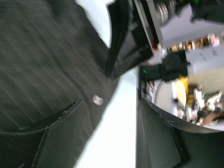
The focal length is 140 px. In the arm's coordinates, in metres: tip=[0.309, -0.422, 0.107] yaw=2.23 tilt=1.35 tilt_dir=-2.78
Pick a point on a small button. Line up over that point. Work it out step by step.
Small button: pixel (97, 100)
Going straight down, the gripper lands at: (67, 106)
Offset right in the image ≈ 0.061 m
Offset up in the image ≈ 0.018 m
Image right, in the arm's axes = (cos(yaw), sin(yaw)) = (cos(2.23), sin(2.23)) = (-0.612, 0.790)
Image up, in the arm's axes = (-sin(yaw), cos(yaw)) = (-0.790, -0.612)
Move = offset right × image right + offset up × image up = 0.061 × (-0.612, 0.790) + 0.018 × (-0.790, -0.612) = (-0.052, 0.037) m
Target = tip + move = (0.309, -0.422) + (-0.052, 0.037) = (0.257, -0.385) m
Distance to move = √((-0.052)² + 0.037²) = 0.064 m
Lined up before the move (within 0.02 m)? 0.064 ≥ 0.02, so no
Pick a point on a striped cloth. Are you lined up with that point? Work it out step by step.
Striped cloth: pixel (38, 63)
Going straight down, the gripper lands at: (67, 106)
Offset right in the image ≈ -0.050 m
Offset up in the image ≈ 0.046 m
Image right, in the arm's axes = (cos(yaw), sin(yaw)) = (cos(2.23), sin(2.23)) = (-0.612, 0.790)
Image up, in the arm's axes = (-sin(yaw), cos(yaw)) = (-0.790, -0.612)
Move = offset right × image right + offset up × image up = -0.050 × (-0.612, 0.790) + 0.046 × (-0.790, -0.612) = (-0.006, -0.068) m
Target = tip + move = (0.309, -0.422) + (-0.006, -0.068) = (0.303, -0.490) m
Distance to move = √((-0.006)² + (-0.068)²) = 0.068 m
Lined up (within 0.02 m)? 0.068 ≥ 0.02, so no
